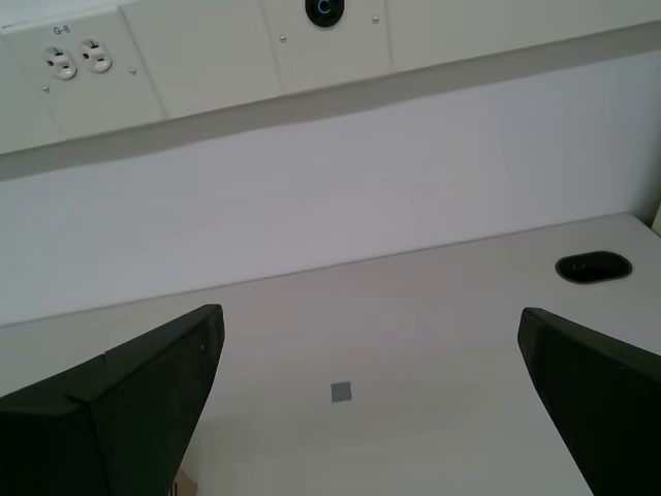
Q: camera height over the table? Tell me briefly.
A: It's 437 millimetres up.
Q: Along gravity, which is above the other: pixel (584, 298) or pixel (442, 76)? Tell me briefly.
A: It's pixel (442, 76).
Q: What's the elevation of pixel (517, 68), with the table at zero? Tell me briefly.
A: Its height is 270 millimetres.
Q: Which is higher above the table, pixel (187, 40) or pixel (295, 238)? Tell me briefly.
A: Pixel (187, 40) is higher.
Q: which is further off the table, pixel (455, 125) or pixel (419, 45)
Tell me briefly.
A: Pixel (419, 45) is higher.
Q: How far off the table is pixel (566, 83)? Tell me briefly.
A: Its height is 237 millimetres.
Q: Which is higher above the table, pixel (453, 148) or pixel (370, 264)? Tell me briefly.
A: It's pixel (453, 148).
